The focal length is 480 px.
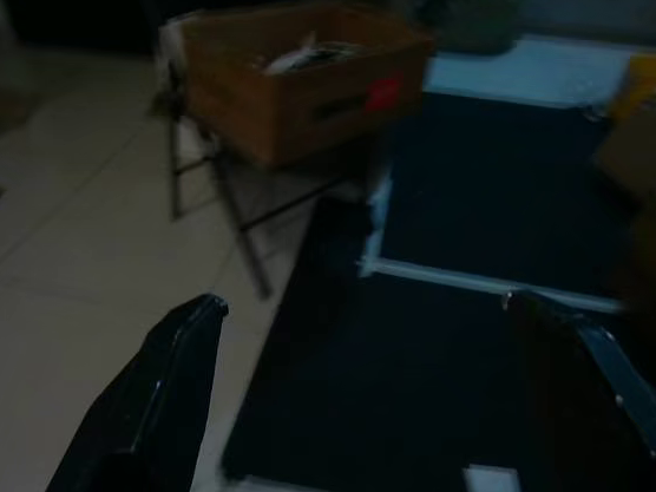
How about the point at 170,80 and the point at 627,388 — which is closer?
the point at 627,388

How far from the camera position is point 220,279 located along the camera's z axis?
1.210 meters

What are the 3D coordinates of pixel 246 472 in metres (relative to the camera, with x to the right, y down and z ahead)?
(-0.144, 0.397, 0.850)

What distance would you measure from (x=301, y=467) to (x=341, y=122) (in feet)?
2.112

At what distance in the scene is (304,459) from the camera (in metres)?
0.866

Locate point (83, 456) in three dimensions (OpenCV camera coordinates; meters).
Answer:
(-0.033, 0.028, 0.065)

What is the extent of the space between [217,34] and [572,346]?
106.7 cm

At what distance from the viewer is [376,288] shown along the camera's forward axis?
46.87 inches

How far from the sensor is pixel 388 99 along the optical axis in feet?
3.302

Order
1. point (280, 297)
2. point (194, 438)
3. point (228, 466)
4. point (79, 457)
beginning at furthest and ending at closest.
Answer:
1. point (280, 297)
2. point (228, 466)
3. point (194, 438)
4. point (79, 457)

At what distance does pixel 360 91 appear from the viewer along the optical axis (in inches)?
36.69

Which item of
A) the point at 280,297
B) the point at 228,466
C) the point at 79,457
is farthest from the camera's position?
the point at 280,297

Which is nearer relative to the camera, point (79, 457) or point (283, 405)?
point (79, 457)

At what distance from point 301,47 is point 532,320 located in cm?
116.5

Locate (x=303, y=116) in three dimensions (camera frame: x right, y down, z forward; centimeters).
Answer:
(-4.3, -23.3, 87.2)

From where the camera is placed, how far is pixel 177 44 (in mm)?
944

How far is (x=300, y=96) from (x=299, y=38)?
14.65 inches

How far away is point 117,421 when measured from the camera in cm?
6.9

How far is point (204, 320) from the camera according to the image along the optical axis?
0.096 meters

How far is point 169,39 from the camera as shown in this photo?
96.2 cm

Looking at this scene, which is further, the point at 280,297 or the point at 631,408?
the point at 280,297

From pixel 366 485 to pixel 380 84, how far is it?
2.445ft
